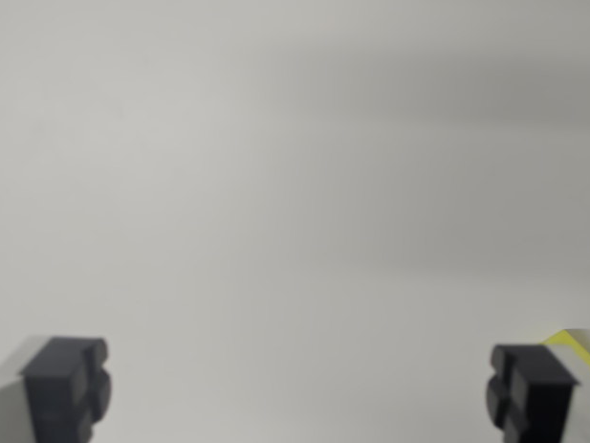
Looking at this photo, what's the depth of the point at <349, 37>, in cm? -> 39.2 centimeters, roughly.
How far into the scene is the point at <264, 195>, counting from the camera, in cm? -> The depth is 42.8 centimeters.
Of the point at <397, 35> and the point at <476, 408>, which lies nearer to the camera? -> The closer one is the point at <397, 35>.
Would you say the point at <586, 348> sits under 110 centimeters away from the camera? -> Yes.
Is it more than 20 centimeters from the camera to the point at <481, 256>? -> Yes.
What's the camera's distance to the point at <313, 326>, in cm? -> Somewhere near 46.1 centimeters.
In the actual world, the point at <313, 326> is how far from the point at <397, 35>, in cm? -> I'd say 26.7 centimeters.
